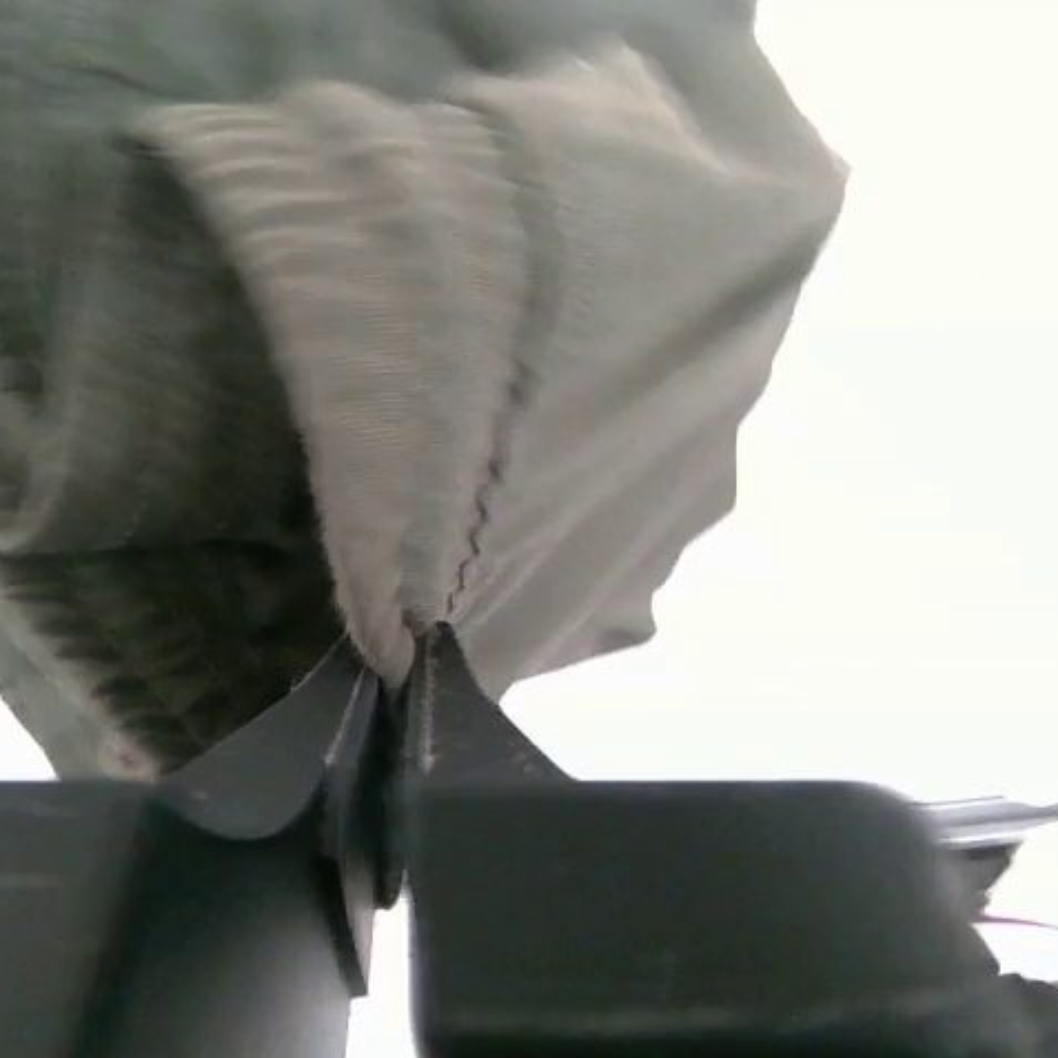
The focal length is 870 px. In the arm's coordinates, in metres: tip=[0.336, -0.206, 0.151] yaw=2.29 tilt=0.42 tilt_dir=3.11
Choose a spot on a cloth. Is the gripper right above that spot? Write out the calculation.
Cloth: pixel (238, 426)
Going straight down, the gripper lands at: (286, 351)
Offset right in the picture ≈ -0.021 m
Offset up in the picture ≈ 0.021 m (measured in the arm's xy plane; from this camera angle, the point appears below the landing spot)
Picture right, in the arm's axes = (cos(yaw), sin(yaw)) = (cos(2.29), sin(2.29)) = (-0.659, 0.752)
Picture up, in the arm's axes = (-sin(yaw), cos(yaw)) = (-0.752, -0.659)
Move = offset right × picture right + offset up × picture up = -0.021 × (-0.659, 0.752) + 0.021 × (-0.752, -0.659) = (-0.002, -0.030) m
New position = tip + move = (0.336, -0.206) + (-0.002, -0.030) = (0.334, -0.236) m
Distance to move = √((-0.002)² + (-0.030)²) = 0.030 m
Lined up (within 0.02 m)? 0.030 ≥ 0.02, so no
